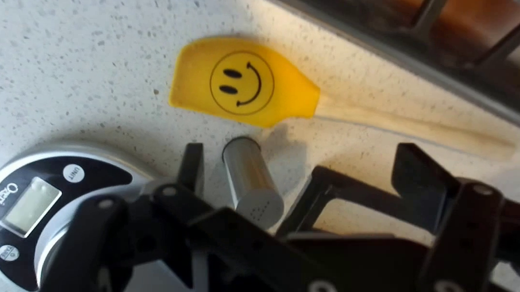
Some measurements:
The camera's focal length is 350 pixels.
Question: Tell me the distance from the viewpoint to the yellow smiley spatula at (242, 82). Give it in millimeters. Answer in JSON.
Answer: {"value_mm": 269}

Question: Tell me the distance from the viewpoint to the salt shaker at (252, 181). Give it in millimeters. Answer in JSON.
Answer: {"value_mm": 235}

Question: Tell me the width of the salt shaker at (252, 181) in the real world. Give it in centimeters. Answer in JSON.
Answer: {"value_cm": 3.0}

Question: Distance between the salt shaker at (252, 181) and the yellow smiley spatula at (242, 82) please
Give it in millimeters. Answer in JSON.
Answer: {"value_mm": 78}

